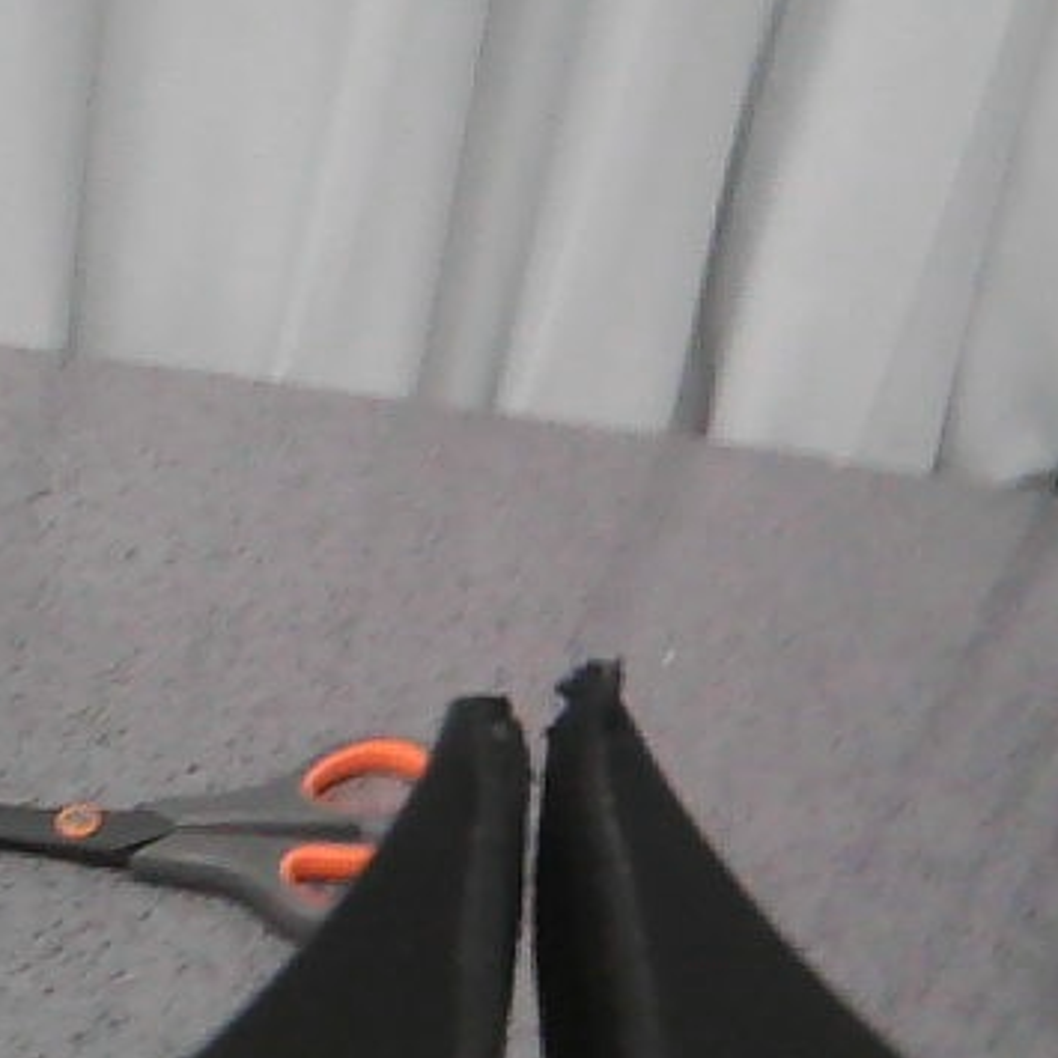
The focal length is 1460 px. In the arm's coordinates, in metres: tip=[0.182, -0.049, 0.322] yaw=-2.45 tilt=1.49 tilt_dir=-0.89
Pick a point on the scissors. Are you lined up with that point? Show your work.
Scissors: pixel (284, 844)
Where the gripper would land if lowered straight down: below the picture
Error right in the picture ≈ -0.009 m
Error up in the picture ≈ 0.219 m
Picture right, in the arm's axes = (cos(yaw), sin(yaw)) = (cos(-2.45), sin(-2.45)) = (-0.770, -0.638)
Picture up, in the arm's axes = (-sin(yaw), cos(yaw)) = (0.638, -0.770)
Move = error right × picture right + error up × picture up = -0.009 × (-0.770, -0.638) + 0.219 × (0.638, -0.770) = (0.147, -0.163) m
Target = tip + move = (0.182, -0.049) + (0.147, -0.163) = (0.329, -0.212) m
Length of the move = √(0.147² + (-0.163)²) = 0.219 m
Lined up (within 0.02 m)? 0.219 ≥ 0.02, so no
